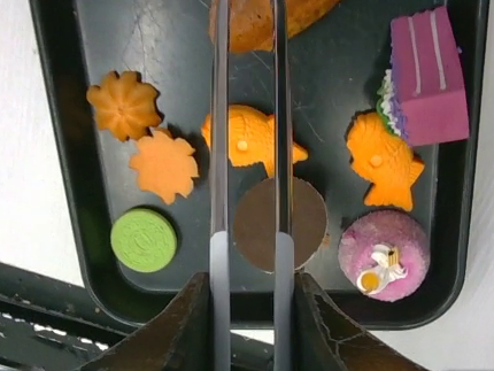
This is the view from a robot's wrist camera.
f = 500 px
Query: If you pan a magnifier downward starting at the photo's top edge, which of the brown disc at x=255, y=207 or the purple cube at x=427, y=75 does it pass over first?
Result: The purple cube
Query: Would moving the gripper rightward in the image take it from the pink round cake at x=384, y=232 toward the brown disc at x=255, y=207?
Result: No
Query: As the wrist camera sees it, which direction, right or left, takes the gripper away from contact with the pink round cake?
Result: Left
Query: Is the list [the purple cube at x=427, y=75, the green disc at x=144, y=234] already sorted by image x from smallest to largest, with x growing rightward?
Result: No
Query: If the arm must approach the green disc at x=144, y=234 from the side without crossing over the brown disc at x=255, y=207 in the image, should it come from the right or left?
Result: Left
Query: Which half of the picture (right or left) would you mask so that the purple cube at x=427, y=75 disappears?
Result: Right
